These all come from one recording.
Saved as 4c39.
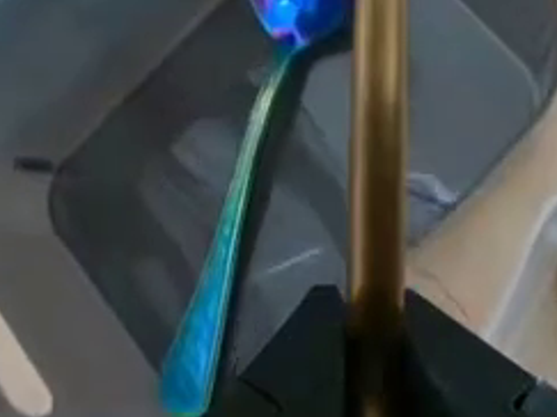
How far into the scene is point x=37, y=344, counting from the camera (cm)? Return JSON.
{"estimate_cm": 25.8}
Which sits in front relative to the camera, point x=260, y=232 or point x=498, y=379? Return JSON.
{"estimate": "point x=498, y=379"}
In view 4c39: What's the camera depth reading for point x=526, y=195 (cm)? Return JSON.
{"estimate_cm": 24.5}
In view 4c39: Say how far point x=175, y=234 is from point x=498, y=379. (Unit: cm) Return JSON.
{"estimate_cm": 22.3}
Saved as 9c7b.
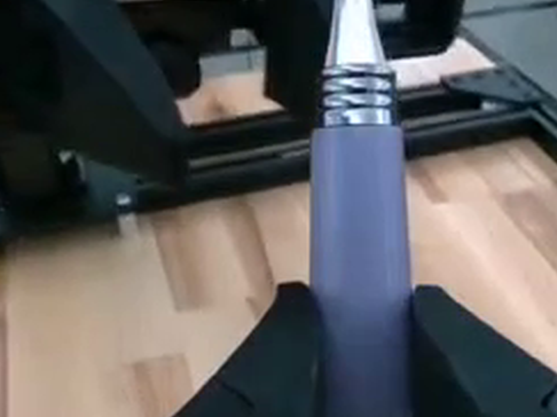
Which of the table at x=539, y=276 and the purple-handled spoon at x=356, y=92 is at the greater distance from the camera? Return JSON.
{"estimate": "table"}
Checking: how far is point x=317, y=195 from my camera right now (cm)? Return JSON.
{"estimate_cm": 10.6}
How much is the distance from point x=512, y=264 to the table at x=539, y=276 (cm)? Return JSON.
{"estimate_cm": 1.8}
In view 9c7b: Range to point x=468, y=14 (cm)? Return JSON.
{"estimate_cm": 290.6}
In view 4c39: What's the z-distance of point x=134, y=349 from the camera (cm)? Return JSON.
{"estimate_cm": 29.2}
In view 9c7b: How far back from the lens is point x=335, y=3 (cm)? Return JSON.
{"estimate_cm": 10.7}
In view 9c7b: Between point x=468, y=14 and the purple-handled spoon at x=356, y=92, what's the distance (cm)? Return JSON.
{"estimate_cm": 299.5}
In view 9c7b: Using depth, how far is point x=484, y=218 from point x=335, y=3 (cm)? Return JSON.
{"estimate_cm": 40.7}
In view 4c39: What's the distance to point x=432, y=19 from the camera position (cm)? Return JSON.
{"estimate_cm": 25.8}
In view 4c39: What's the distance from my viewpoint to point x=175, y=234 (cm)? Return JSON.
{"estimate_cm": 29.0}
